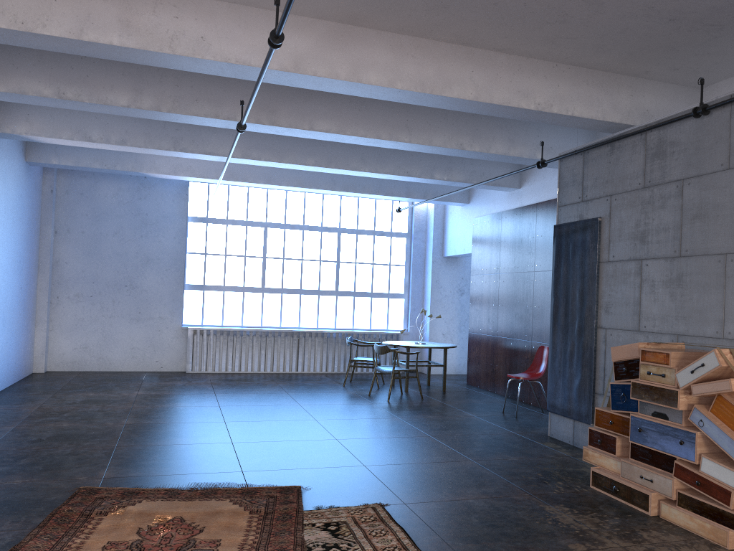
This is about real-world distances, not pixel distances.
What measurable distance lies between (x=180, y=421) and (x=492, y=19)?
18.1 feet

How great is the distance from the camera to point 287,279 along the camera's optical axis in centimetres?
1296

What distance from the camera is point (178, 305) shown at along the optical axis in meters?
12.2

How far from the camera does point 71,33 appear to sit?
494cm

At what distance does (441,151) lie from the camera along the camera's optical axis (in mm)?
8156

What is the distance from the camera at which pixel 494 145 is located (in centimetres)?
815

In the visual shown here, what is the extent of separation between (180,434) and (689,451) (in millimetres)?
4988

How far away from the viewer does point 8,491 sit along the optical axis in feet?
15.5

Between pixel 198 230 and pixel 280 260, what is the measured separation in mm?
1700

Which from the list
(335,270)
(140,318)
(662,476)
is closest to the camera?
(662,476)

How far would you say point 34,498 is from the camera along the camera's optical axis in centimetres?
459

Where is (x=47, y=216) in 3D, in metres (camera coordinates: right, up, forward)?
(-6.13, 1.29, 11.24)

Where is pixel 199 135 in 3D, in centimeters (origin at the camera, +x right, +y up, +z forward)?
(-273, 216, 889)

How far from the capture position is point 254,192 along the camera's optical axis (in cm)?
1275

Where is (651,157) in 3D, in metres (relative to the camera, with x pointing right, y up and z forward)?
(2.47, 1.26, 6.09)

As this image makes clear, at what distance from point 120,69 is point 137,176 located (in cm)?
556

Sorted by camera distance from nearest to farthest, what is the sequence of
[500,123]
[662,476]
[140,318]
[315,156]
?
[662,476] → [500,123] → [315,156] → [140,318]

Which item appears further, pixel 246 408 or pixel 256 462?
pixel 246 408

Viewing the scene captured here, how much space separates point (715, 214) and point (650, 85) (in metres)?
2.05

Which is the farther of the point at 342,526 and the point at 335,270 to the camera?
the point at 335,270

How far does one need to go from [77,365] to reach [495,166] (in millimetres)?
8283

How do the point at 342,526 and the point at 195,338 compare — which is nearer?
the point at 342,526

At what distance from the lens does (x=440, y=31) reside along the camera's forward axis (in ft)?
18.8
